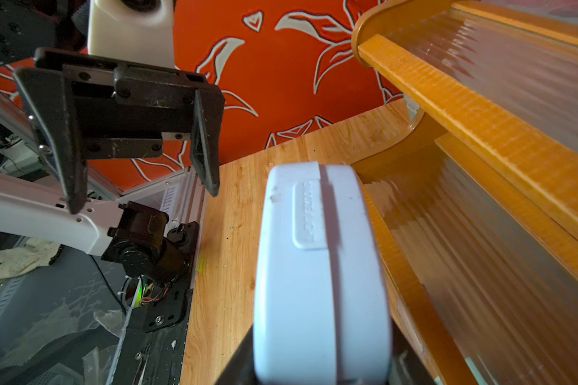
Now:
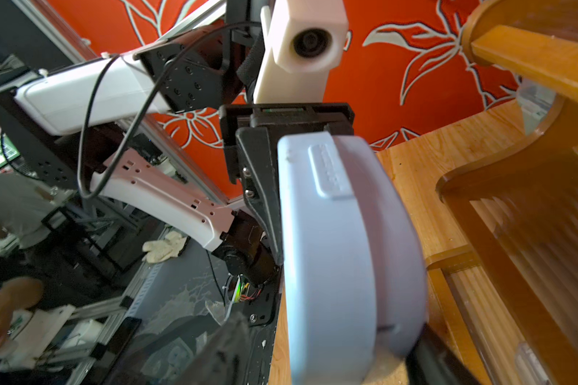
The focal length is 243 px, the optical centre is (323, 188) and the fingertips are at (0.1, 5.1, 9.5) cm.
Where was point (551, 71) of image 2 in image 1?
[405, 80]
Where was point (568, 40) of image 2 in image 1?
[418, 56]
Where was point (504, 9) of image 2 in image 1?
[382, 21]
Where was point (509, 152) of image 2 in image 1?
[394, 141]
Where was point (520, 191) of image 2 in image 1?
[400, 176]
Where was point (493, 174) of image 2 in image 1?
[381, 160]
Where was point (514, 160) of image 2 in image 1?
[396, 149]
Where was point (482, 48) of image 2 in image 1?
[365, 52]
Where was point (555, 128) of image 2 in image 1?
[422, 124]
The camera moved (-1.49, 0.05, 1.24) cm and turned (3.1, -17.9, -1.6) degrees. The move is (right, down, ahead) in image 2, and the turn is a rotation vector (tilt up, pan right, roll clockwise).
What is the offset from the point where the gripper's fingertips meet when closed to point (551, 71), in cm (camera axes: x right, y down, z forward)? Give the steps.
In image 1: (405, 80)
Lens distortion: small
With the camera's turn undone = (405, 80) rotated by (-3.1, 17.9, 1.6) degrees = (503, 82)
Parallax in x = 503 - 551 = -48 px
Pixels from centre = 503 - 323 = 180 px
Depth = (focal length * move right - pixels from centre * move ahead) / parallax = (243 * (-1.49) - 180 * 1.24) / (-48) = (-362.07 - 223.2) / (-48) = -585.27 / (-48) = 12.2 cm
Right of the camera ≈ 11.5 cm
Down from the camera ≈ -5.5 cm
Offset = (right, down, depth) - fingertips = (11.5, -5.5, 12.2) - (0.1, 5.1, 9.5) = (11.4, -10.6, 2.7) cm
Would closing now pinch that exact spot? no
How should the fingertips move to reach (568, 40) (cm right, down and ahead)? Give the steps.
In image 1: (418, 56)
Lens distortion: small
With the camera's turn undone = (418, 56) rotated by (-3.1, 17.9, 1.6) degrees = (521, 53)
Parallax in x = 521 - 568 = -47 px
Pixels from centre = 521 - 323 = 198 px
Depth = (focal length * move right - pixels from centre * move ahead) / parallax = (243 * (-1.49) - 198 * 1.24) / (-47) = (-362.07 - 245.52) / (-47) = -607.59 / (-47) = 12.9 cm
Right of the camera ≈ 13.1 cm
Down from the camera ≈ -7.4 cm
Offset = (right, down, depth) - fingertips = (13.1, -7.4, 12.9) - (0.1, 5.1, 9.5) = (13.0, -12.5, 3.4) cm
Would closing now pinch that exact spot? no
